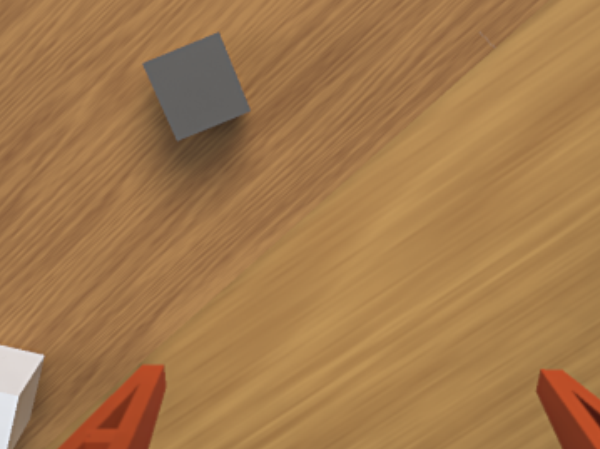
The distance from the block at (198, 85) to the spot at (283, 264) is 92mm.
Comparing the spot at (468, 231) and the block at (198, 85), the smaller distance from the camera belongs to the block at (198, 85).
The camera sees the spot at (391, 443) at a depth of 308mm.
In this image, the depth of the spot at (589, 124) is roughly 275mm.
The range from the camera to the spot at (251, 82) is 253mm.
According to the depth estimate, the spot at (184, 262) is 270mm from the camera.
